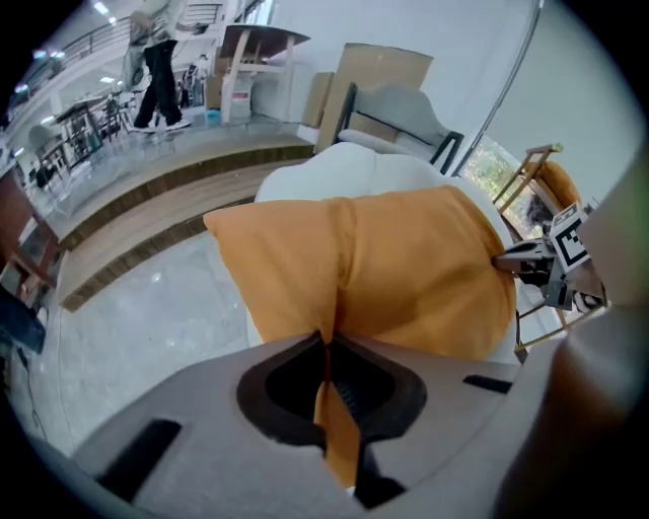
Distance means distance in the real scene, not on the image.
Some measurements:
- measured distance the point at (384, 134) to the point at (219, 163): 991 mm
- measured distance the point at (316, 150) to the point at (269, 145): 408 mm
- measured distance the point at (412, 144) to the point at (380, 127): 221 mm
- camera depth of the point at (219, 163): 693 mm
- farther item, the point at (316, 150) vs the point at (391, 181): the point at (316, 150)
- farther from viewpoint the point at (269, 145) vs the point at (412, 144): the point at (269, 145)
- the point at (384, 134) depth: 741 mm
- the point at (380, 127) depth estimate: 733 mm
